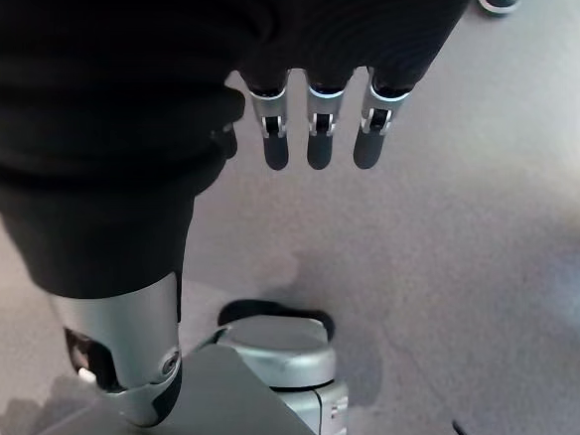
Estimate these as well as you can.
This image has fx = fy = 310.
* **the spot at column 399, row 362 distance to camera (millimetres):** 539
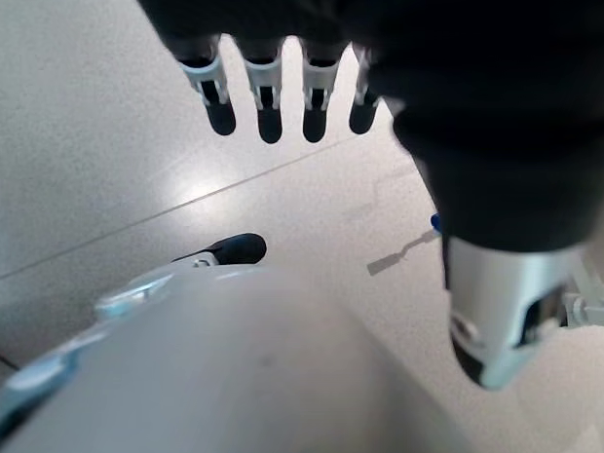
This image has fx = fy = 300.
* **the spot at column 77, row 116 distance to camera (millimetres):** 645
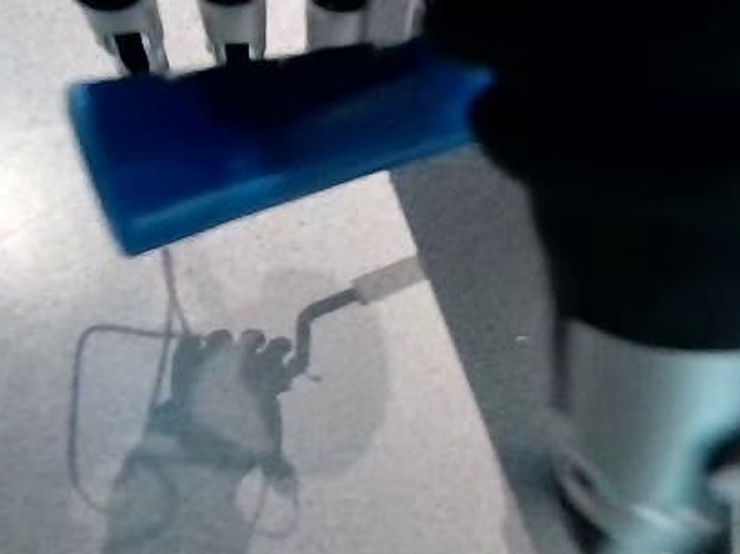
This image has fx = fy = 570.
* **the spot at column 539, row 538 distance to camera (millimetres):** 492
